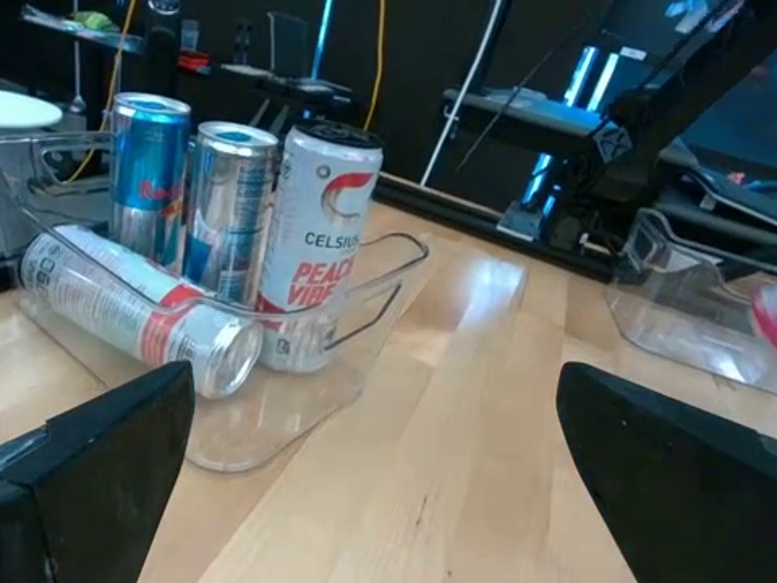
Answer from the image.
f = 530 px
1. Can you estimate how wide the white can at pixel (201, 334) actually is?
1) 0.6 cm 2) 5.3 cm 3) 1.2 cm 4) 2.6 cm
2
